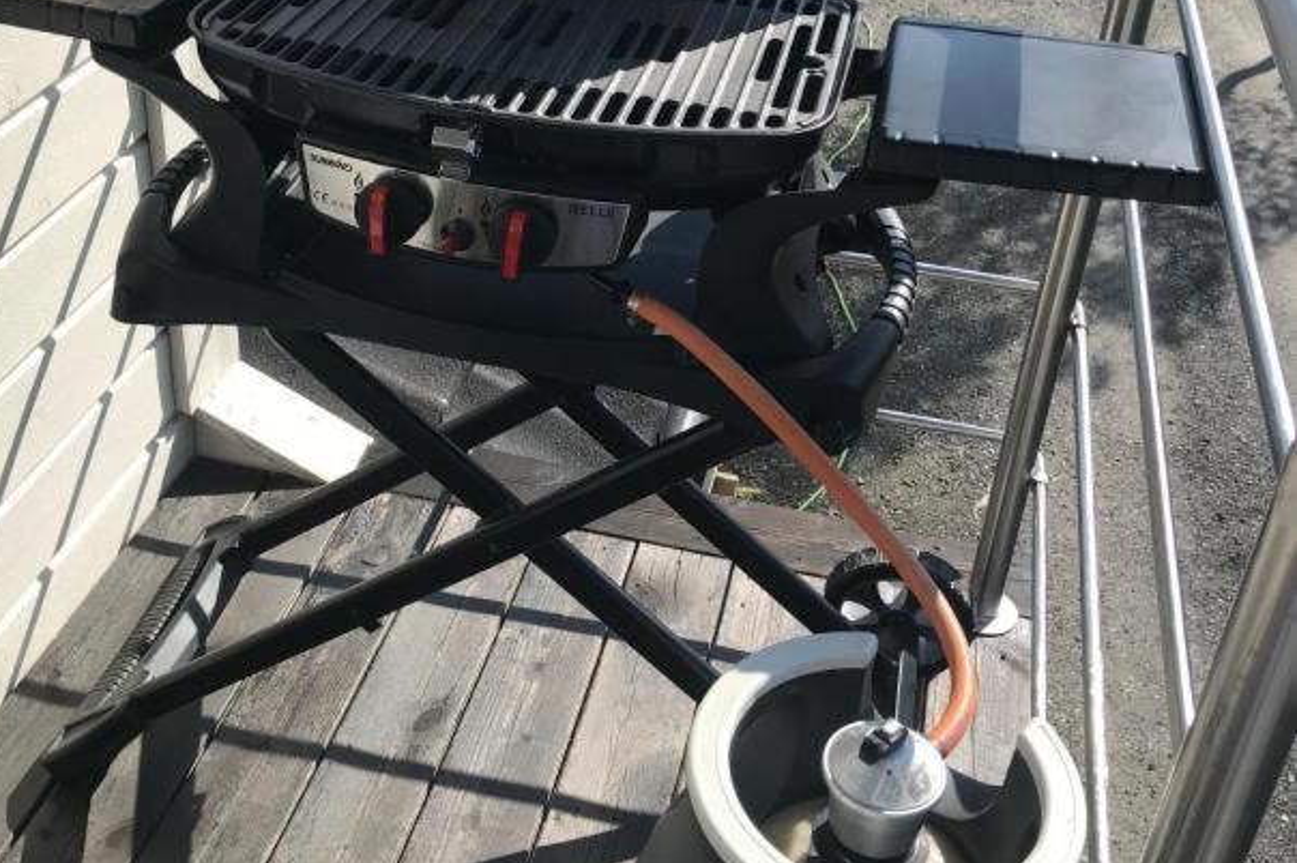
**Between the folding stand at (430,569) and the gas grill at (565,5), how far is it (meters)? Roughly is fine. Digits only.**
0.6

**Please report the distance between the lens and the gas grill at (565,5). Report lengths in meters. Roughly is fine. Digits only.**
2.0

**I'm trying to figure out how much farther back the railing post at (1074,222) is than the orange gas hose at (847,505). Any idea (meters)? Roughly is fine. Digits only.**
0.5

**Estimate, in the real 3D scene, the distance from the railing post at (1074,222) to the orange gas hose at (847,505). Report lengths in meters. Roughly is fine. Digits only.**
0.6

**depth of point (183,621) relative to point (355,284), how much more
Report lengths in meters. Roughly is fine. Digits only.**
0.5

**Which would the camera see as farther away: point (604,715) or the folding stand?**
point (604,715)

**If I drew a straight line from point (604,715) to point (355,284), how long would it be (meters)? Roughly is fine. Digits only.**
0.8

